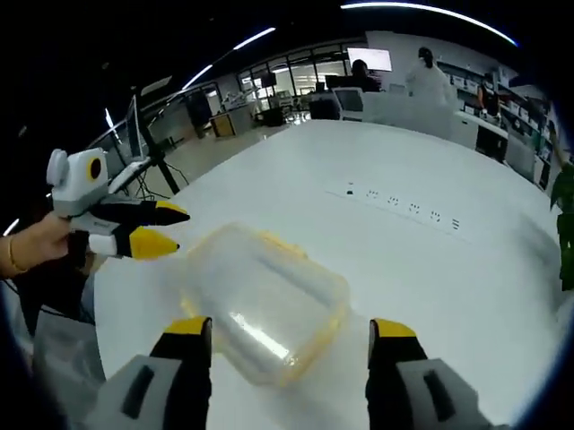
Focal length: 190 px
is the spot at <400, 279> closer than 40 centimeters to the camera
=> yes
is the spot at <369, 219> closer than 10 centimeters to the camera
=> no
is the spot at <174, 198> closer than 100 centimeters to the camera
=> yes
is the spot at <363, 135> closer than 30 centimeters to the camera
=> no
is the spot at <424, 294> closer than 11 centimeters to the camera
=> no
is the spot at <223, 138> closer than 1000 centimeters to the camera
=> yes
Please tell me the depth of the spot at <377, 230> as seen from the camera. Give it in centimetres. Roughly is fine.
=> 26 centimeters
